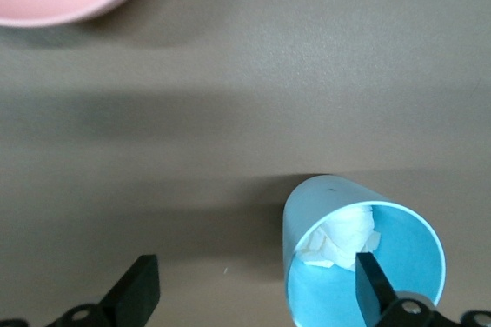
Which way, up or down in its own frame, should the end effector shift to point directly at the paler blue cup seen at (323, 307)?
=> down
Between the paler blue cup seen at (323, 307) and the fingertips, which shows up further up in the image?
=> the fingertips
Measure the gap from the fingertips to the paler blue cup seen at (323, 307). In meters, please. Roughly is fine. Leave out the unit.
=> 0.05
